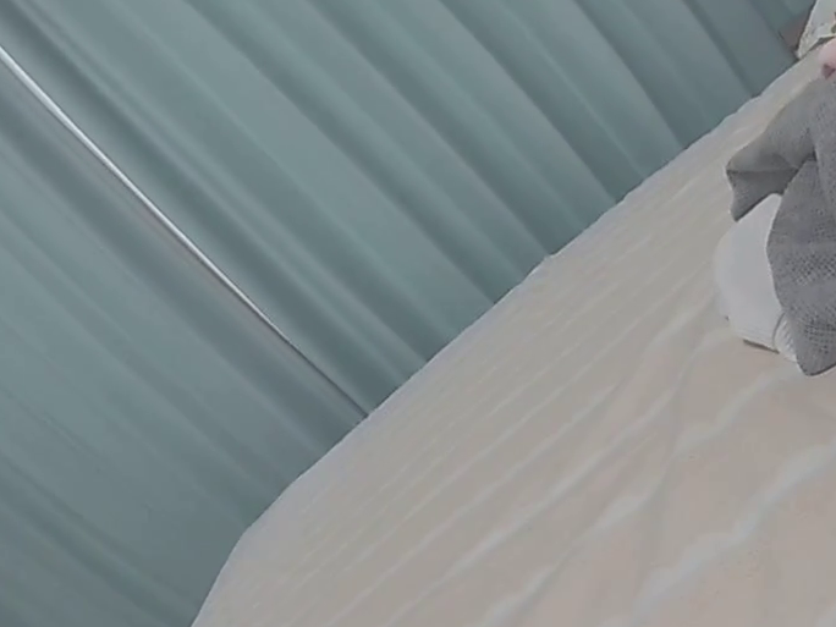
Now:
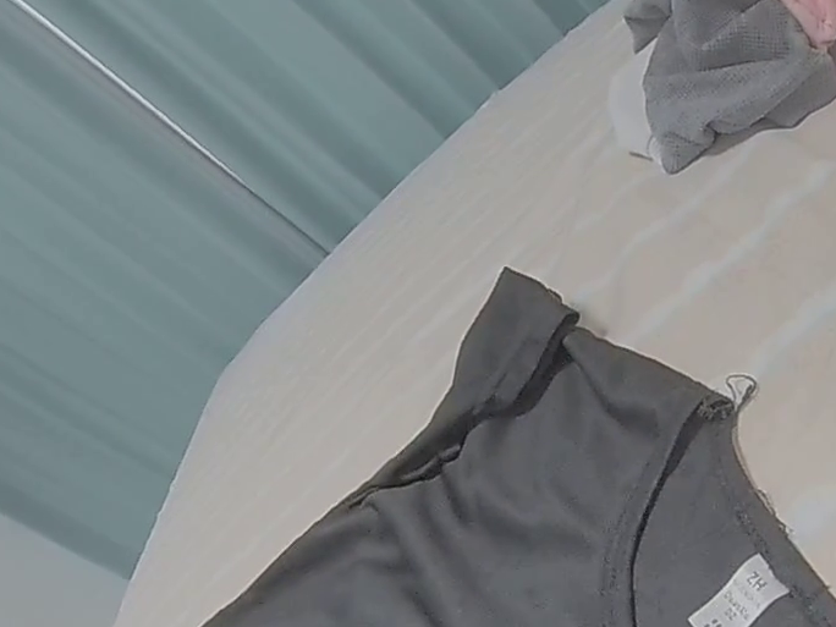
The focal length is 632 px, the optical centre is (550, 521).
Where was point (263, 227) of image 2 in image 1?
[300, 382]
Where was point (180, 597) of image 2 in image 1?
out of view
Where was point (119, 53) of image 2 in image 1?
[165, 190]
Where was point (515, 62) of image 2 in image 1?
[566, 228]
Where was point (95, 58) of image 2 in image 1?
[142, 192]
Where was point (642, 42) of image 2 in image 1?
[749, 200]
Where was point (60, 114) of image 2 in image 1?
[102, 246]
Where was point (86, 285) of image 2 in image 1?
[114, 424]
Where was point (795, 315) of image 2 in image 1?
out of view
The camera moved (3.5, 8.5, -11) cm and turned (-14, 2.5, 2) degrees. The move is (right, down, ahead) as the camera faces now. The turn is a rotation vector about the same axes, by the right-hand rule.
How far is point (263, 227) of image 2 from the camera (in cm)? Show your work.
Same point in image 1: (300, 382)
Lens distortion: too large to triangulate
Depth ≈ 143.2 cm
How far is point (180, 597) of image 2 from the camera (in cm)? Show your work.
Same point in image 1: out of view, so can't triangulate
Depth ≈ 64.7 cm
